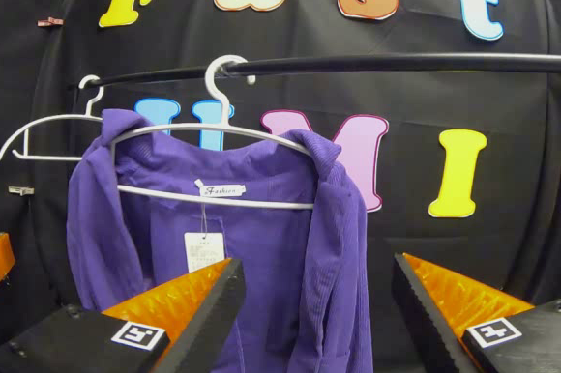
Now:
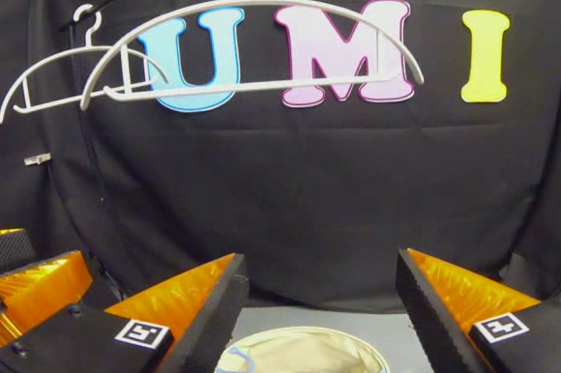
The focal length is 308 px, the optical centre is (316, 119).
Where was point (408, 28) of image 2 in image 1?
[384, 145]
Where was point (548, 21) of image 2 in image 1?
[527, 140]
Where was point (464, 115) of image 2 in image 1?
[429, 227]
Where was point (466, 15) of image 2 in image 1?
[443, 134]
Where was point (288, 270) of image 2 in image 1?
hidden
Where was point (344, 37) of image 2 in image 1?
hidden
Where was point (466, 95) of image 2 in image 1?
[433, 210]
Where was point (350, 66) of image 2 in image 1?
hidden
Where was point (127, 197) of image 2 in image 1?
hidden
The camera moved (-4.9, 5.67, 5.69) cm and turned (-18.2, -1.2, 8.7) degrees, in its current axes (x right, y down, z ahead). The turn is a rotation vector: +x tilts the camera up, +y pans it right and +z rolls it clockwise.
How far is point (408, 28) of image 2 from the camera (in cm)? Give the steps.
In image 1: (384, 145)
Lens distortion: too large to triangulate
Depth by eye: about 75.8 cm
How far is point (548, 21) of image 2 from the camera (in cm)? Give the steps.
In image 1: (527, 140)
Lens distortion: too large to triangulate
Depth by eye: about 74.0 cm
